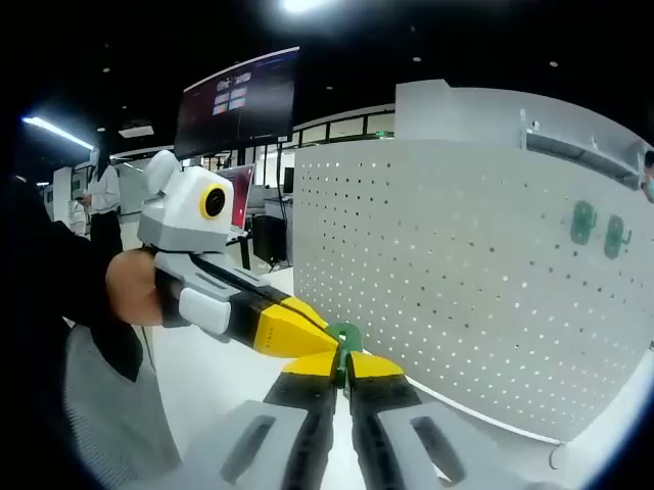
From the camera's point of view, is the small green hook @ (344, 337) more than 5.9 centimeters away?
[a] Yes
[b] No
[a]
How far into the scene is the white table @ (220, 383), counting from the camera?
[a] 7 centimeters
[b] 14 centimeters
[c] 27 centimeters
[c]
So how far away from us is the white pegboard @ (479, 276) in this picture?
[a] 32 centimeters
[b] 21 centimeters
[b]
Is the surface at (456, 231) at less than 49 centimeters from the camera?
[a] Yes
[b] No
[a]
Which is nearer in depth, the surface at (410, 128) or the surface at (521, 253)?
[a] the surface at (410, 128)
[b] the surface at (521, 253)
[b]
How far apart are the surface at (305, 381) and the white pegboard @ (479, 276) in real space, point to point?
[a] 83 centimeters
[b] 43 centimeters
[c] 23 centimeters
[c]
